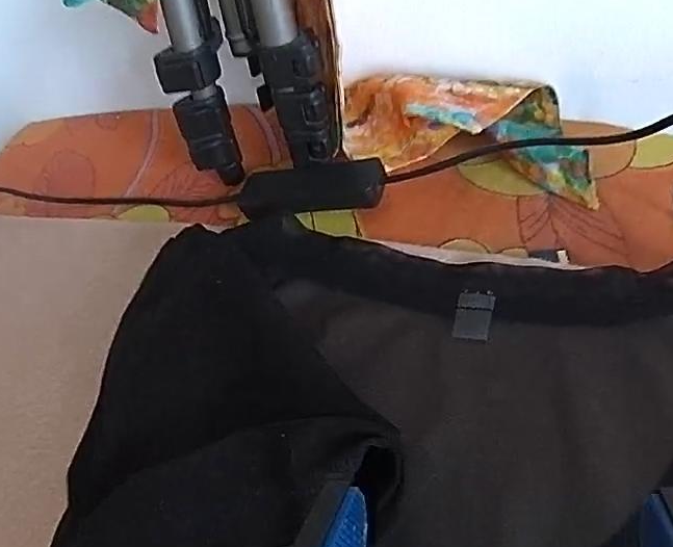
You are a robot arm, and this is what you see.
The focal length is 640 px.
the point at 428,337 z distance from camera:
22.3cm
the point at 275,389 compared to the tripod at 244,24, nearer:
The point at 275,389
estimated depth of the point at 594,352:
20.0cm
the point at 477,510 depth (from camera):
17.5cm
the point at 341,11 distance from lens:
29.0cm
